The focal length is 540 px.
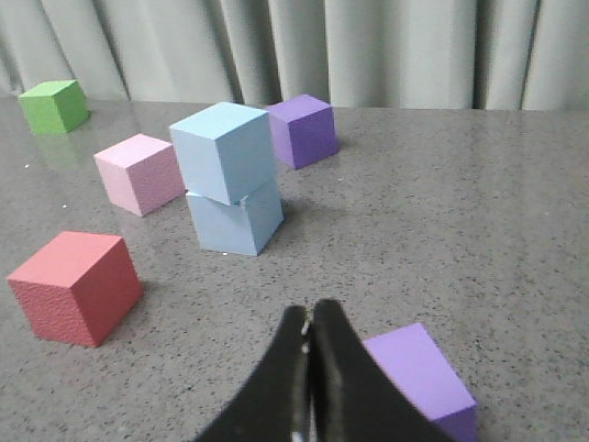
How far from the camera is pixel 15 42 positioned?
3.040 feet

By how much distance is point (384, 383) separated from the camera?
8.2 centimetres

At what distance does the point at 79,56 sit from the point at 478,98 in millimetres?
628

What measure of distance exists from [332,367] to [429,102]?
0.67 meters

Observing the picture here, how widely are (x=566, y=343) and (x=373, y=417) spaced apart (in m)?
0.34

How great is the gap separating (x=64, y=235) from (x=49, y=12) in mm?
559

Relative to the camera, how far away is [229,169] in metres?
0.44

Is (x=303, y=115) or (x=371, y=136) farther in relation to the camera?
(x=371, y=136)

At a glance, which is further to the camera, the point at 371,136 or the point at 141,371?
the point at 371,136

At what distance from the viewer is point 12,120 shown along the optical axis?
900mm

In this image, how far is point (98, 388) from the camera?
0.39 m

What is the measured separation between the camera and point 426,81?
70.0 centimetres

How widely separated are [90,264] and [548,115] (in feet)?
1.75

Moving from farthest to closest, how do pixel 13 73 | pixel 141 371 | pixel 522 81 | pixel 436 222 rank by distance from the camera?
pixel 13 73 > pixel 522 81 > pixel 436 222 > pixel 141 371

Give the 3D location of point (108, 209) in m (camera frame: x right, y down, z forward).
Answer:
(-0.205, -0.013, 0.604)

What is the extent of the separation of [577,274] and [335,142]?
0.31 m

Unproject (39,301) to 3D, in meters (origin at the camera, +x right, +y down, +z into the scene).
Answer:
(-0.190, 0.060, 0.415)

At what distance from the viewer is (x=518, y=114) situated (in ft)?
2.14

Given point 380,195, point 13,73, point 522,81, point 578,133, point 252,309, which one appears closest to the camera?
point 252,309

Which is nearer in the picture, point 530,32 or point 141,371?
point 141,371

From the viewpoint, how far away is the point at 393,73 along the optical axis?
737 mm

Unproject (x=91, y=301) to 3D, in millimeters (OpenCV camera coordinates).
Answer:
(-151, 60, 413)

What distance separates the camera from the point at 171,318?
43.9 centimetres
